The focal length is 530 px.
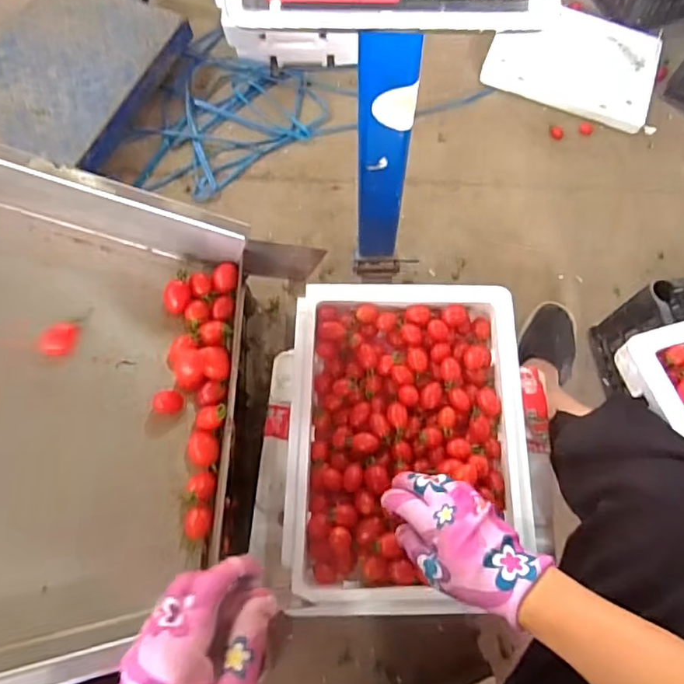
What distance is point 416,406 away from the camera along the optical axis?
0.62m

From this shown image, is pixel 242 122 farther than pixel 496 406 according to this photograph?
Yes

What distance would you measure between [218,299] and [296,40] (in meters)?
0.71

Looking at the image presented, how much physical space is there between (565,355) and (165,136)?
0.84 metres

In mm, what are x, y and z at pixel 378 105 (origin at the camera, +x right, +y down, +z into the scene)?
(37, -238, 505)

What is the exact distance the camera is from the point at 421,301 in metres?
0.66

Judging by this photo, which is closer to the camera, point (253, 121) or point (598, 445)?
point (598, 445)

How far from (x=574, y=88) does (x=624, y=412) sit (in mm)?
750

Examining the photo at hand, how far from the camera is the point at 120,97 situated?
94.9cm

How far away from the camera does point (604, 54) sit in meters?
1.02

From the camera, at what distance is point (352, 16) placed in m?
0.35

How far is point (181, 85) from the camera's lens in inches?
40.64

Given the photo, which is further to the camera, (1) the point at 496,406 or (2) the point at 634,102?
(2) the point at 634,102

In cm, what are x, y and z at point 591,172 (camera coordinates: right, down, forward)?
(49.6, -33.7, 98.2)

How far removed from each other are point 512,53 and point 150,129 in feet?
2.47

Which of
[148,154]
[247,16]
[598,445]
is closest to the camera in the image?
[247,16]

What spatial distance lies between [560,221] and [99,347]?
0.81m

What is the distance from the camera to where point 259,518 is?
64.6 cm

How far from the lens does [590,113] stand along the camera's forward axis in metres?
1.00

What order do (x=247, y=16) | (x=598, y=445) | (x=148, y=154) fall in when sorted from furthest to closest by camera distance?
(x=148, y=154) > (x=598, y=445) > (x=247, y=16)

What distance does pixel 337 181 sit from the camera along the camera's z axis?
3.246ft

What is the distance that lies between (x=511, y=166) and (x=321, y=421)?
0.66 meters

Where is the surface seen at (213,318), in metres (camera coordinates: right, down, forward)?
(-0.125, -0.027, 0.540)
